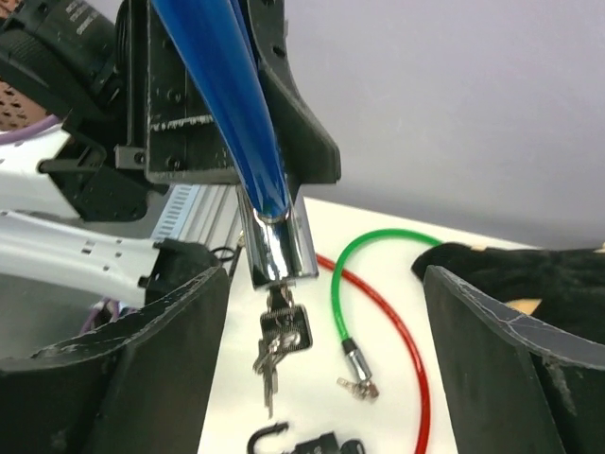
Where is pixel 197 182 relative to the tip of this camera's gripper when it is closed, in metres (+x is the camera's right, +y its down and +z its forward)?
(-0.052, -0.036, 0.023)

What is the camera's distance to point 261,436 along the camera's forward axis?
1.574ft

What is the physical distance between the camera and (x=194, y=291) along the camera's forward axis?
0.382ft

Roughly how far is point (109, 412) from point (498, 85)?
24.40 inches

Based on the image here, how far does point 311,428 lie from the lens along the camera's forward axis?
19.39 inches

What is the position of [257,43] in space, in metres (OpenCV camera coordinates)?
(-0.019, -0.080, 0.180)

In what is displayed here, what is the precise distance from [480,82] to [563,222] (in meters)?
0.36

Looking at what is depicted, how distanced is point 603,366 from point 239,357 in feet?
1.71

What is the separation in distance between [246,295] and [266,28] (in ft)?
1.48

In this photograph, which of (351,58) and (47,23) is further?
(351,58)

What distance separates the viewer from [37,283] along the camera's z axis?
0.56 metres

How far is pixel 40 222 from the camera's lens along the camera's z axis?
1.399ft

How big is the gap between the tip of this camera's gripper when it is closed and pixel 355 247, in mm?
522

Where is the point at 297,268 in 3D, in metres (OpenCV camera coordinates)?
(-0.001, 0.014, 0.141)

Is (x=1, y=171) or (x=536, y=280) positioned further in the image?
(x=536, y=280)

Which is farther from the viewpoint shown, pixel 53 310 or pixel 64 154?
pixel 53 310

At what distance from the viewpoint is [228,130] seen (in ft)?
0.29

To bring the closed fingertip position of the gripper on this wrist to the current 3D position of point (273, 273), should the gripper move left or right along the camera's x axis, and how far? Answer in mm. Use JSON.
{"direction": "left", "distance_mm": 19}

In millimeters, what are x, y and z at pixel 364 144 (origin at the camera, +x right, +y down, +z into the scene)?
(104, -137, 672)

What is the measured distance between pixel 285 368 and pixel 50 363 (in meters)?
0.50

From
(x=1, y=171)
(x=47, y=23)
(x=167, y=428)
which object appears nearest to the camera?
(x=167, y=428)

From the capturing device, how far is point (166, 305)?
106 mm

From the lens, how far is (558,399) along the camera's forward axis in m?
0.06

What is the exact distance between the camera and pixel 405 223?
28.50 inches

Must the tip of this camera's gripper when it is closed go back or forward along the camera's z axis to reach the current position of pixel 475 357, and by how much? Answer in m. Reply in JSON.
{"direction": "back", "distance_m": 0.053}

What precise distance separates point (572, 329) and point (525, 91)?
0.33 meters

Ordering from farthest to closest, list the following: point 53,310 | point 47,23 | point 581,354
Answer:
point 53,310
point 47,23
point 581,354
